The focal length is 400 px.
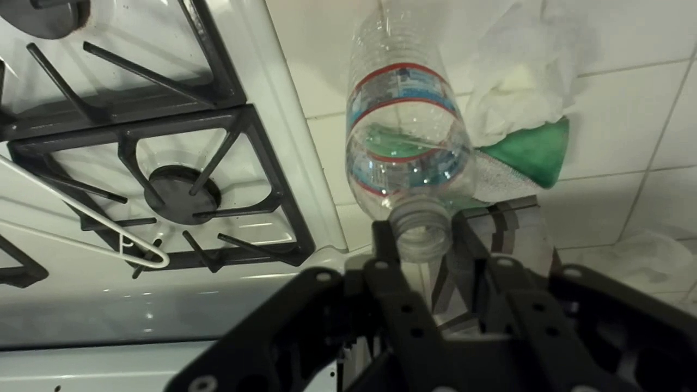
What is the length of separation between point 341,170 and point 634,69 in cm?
25.7

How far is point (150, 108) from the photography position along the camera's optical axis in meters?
0.360

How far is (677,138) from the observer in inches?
13.89

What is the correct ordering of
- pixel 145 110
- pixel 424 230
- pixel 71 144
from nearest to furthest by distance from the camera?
pixel 424 230, pixel 145 110, pixel 71 144

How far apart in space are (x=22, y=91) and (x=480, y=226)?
0.455 metres

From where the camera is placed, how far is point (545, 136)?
343 mm

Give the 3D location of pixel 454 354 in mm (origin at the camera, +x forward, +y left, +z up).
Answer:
(88, -23, -34)

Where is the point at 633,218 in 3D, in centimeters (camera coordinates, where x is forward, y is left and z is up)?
(43.0, -30.3, -2.2)

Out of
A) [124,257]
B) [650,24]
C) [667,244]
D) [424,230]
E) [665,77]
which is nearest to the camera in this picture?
[424,230]

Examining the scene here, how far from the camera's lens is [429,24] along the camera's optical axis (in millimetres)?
293

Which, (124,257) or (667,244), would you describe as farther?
(124,257)

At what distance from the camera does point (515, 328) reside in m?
0.095

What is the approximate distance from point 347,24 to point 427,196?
0.182 metres

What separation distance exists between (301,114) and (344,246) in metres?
0.196

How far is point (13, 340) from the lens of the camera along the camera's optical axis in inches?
31.15

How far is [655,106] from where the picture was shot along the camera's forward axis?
0.331 metres

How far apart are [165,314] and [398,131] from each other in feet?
1.994

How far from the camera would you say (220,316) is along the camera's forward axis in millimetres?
635

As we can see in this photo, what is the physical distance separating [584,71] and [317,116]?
0.718ft

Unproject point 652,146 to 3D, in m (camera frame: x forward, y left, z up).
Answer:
(0.361, -0.271, 0.047)

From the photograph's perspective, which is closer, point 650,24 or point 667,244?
point 650,24

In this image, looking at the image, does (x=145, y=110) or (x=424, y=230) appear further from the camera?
(x=145, y=110)

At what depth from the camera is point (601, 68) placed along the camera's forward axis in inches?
12.17
